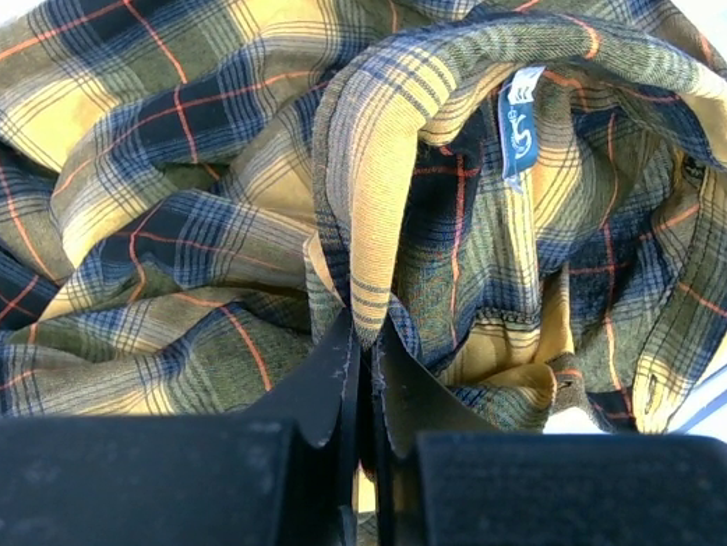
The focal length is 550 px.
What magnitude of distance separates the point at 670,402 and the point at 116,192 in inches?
10.71

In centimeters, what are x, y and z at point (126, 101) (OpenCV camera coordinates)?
(-12.7, -9.2, 28.5)

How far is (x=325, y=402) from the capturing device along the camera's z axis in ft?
0.282

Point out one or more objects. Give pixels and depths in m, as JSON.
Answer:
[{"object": "shirt", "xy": [186, 194], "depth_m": 0.259}, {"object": "small white label", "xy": [518, 127], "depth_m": 0.168}]

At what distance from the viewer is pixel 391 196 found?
0.369ft

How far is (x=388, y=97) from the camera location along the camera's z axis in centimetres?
11.2

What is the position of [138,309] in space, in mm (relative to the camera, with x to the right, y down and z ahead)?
(-111, 18, 268)

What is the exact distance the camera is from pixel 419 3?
25.9 cm

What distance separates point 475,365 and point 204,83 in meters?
0.186

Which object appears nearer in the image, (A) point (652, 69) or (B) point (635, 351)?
(A) point (652, 69)

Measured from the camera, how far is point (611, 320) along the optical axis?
25.5 cm

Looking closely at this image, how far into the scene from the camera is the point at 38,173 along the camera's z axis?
0.285 meters

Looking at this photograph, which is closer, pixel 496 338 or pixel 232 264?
pixel 496 338

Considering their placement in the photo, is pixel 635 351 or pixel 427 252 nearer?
pixel 427 252

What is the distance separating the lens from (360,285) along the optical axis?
0.380 ft

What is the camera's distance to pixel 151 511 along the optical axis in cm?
3.2

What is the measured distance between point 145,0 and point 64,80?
0.194 feet

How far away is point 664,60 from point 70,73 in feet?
0.880
